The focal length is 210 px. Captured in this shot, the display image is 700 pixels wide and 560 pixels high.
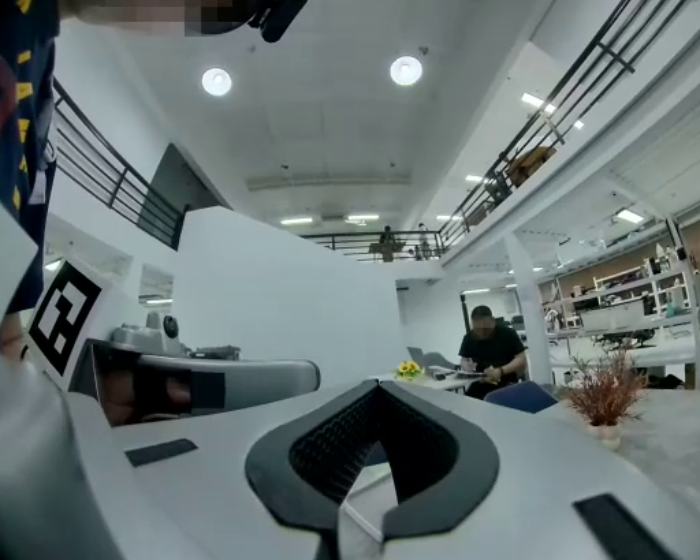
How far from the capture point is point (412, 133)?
460.2 cm

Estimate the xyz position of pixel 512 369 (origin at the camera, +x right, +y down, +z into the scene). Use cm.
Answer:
(119.8, 68.2, 119.6)

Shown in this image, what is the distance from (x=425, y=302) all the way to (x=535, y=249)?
3.162 m

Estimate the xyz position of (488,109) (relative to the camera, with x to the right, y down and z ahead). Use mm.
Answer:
(2860, -3745, 3115)

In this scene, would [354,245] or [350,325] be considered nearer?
[350,325]

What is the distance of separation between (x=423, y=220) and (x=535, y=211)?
5.237m

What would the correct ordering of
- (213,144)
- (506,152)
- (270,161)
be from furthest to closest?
(270,161) → (213,144) → (506,152)

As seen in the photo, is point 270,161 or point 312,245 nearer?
point 312,245

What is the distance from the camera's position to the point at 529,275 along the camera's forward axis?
2.299 m

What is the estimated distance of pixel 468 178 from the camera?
525.8 centimetres

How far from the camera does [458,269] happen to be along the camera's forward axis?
4.670m

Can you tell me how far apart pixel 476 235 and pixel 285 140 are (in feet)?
17.141

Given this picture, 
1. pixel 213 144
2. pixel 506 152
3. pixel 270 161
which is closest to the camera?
pixel 506 152

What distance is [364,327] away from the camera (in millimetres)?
3157

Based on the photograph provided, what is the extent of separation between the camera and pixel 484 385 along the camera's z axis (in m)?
1.350

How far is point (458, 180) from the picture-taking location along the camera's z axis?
17.759 feet

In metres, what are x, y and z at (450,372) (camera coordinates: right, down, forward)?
(0.759, 0.717, 1.391)

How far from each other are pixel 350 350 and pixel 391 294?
1115 millimetres

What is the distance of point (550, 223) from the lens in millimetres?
2669

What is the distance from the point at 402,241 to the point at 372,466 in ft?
17.760

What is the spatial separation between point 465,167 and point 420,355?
5.781 meters

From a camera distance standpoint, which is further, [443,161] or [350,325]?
[443,161]

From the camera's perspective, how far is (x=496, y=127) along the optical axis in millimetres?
3473
